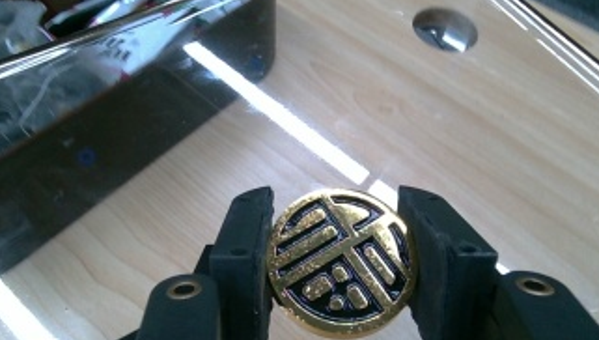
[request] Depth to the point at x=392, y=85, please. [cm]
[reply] 27.9 centimetres.
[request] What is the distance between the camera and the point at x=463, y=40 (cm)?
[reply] 30.7 centimetres.
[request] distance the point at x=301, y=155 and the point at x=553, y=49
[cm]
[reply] 21.6 centimetres.
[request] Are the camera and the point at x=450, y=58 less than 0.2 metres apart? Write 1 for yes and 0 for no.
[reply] 0
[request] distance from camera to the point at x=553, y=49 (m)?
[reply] 0.307 metres.
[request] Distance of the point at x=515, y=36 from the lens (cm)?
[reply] 31.3 centimetres.
